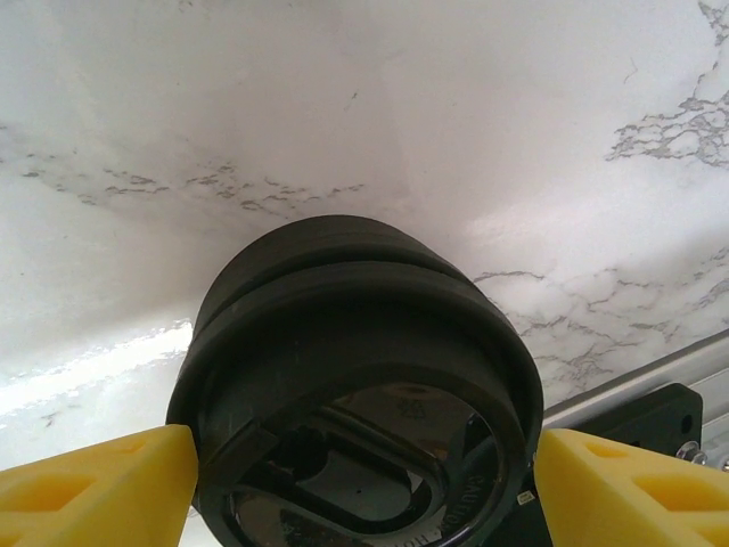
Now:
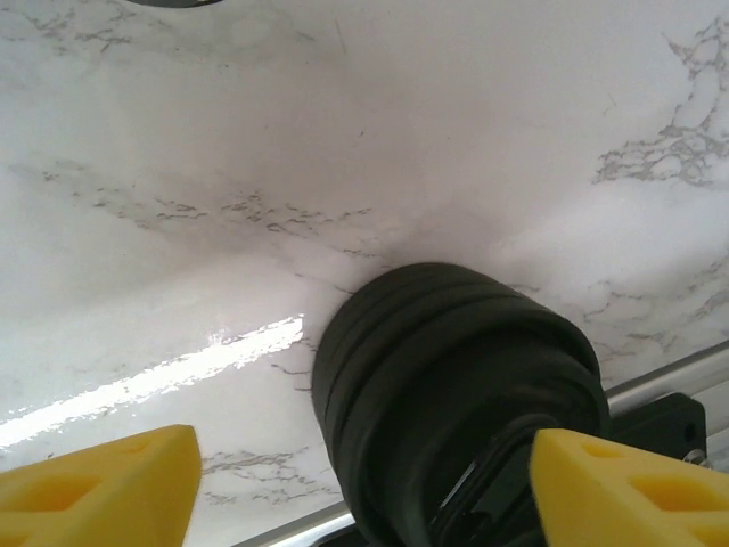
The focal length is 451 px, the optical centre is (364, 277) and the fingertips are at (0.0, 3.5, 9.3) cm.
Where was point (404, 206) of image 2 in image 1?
[402, 183]
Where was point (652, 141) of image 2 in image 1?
[671, 115]
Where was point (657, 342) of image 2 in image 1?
[660, 332]
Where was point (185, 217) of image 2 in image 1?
[141, 191]
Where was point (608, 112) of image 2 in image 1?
[629, 79]
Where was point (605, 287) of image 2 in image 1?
[612, 275]
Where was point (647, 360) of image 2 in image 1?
[649, 351]
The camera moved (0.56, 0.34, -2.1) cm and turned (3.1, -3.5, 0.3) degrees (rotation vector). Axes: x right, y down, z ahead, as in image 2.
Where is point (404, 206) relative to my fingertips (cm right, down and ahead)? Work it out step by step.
In image 1: (402, 183)
Lens distortion: small
Corrected for the turn = (402, 183) rotated by (-3.1, 3.5, -0.3) degrees = (429, 207)
Parallax in x = 429 - 404 = 25 px
Pixels from centre = 429 - 364 = 65 px
Depth = (focal length * move right - pixels from centre * move ahead) / parallax = (451 * 0.56 - 65 * (-2.1)) / 25 = (252.56 - (-136.5)) / 25 = 389.06 / 25 = 15.6 cm
Right of the camera = (x - centre x) * depth / focal length = (404 - 364) * 15.6 / 451 = 1.4 cm
Down from the camera = (y - centre y) * depth / focal length = (206 - 277) * 15.6 / 451 = -2.5 cm
From the fingertips = (right, down, depth) - fingertips = (1.4, -2.5, 15.6) - (0.0, 3.5, 9.3) = (1.4, -6.0, 6.3) cm
Between the fingers? no
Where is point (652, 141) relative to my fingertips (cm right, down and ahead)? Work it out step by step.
In image 1: (671, 115)
Lens distortion: small
Corrected for the turn = (671, 115) rotated by (-3.1, 3.5, -0.3) degrees = (706, 134)
Parallax in x = 706 - 652 = 54 px
Pixels from centre = 706 - 364 = 342 px
Depth = (focal length * move right - pixels from centre * move ahead) / parallax = (451 * 0.56 - 342 * (-2.1)) / 54 = (252.56 - (-718.2)) / 54 = 970.76 / 54 = 18.0 cm
Right of the camera = (x - centre x) * depth / focal length = (652 - 364) * 18.0 / 451 = 11.5 cm
Down from the camera = (y - centre y) * depth / focal length = (141 - 277) * 18.0 / 451 = -5.4 cm
From the fingertips = (right, down, depth) - fingertips = (11.5, -5.4, 18.0) - (0.0, 3.5, 9.3) = (11.5, -8.9, 8.7) cm
Between the fingers? no
